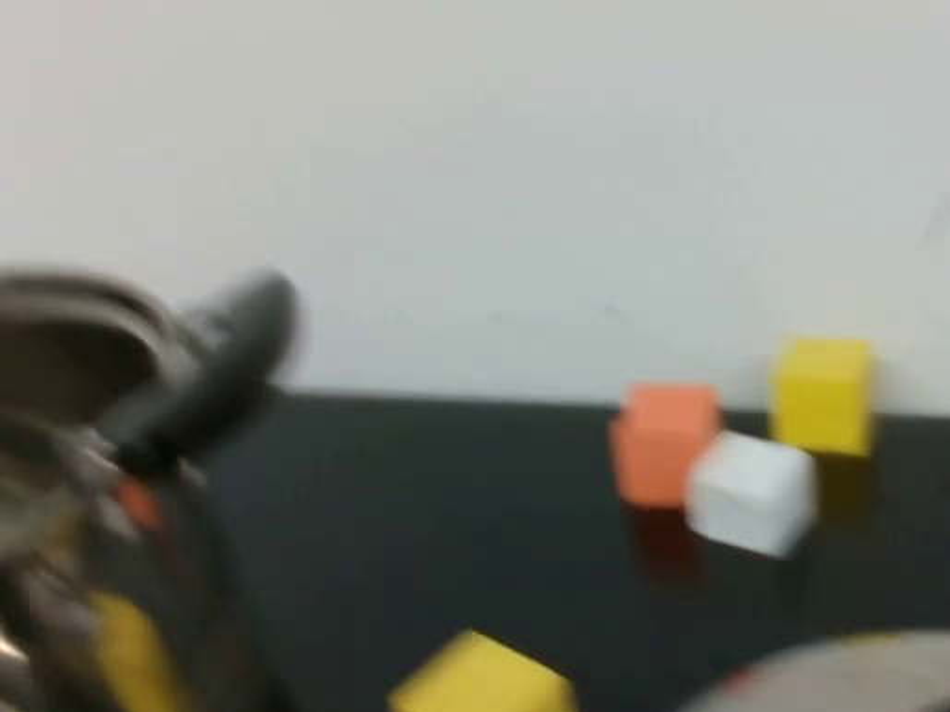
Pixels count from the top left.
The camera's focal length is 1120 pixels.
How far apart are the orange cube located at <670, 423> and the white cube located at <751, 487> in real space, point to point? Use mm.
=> 46 millimeters
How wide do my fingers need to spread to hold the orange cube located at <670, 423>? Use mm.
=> 40 millimeters
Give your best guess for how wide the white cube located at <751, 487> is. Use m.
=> 0.052 meters
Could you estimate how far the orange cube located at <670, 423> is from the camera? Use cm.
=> 43.8 centimeters
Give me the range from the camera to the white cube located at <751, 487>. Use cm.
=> 41.1 centimeters
